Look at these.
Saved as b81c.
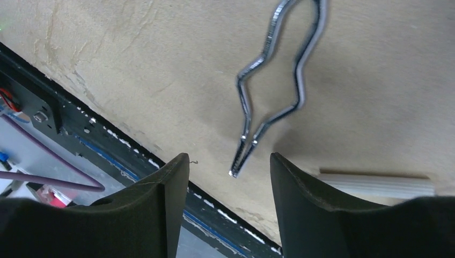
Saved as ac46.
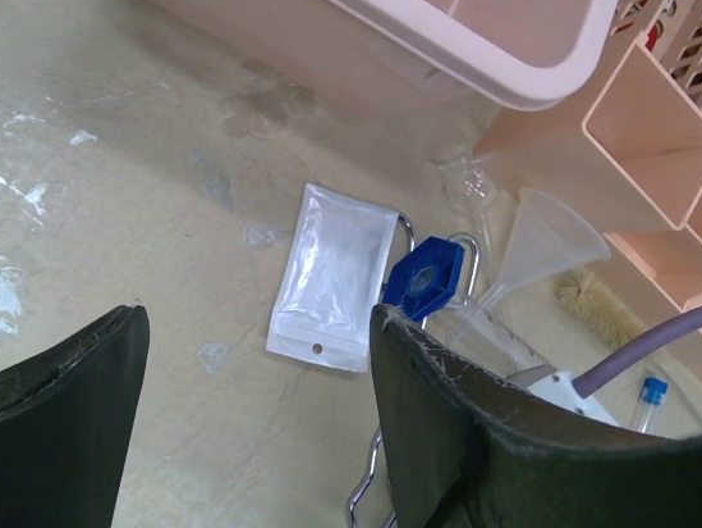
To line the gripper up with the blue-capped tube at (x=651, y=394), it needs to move 26.5 cm to the right.
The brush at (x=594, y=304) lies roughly 32.1 cm from the fingertips.
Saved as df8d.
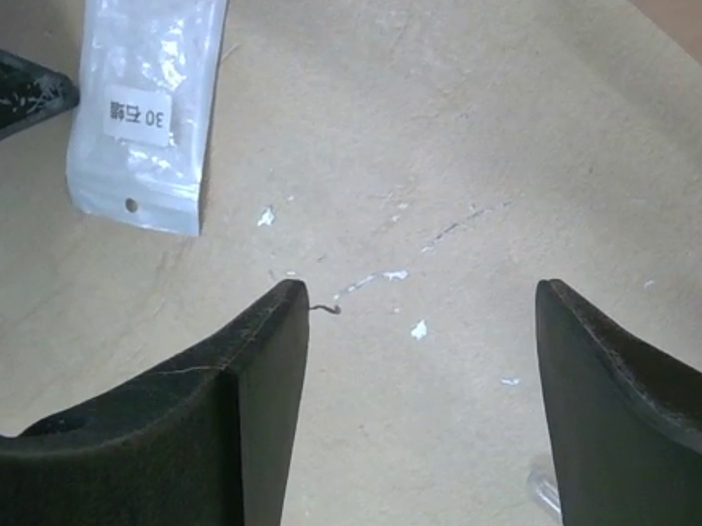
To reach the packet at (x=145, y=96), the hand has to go left.
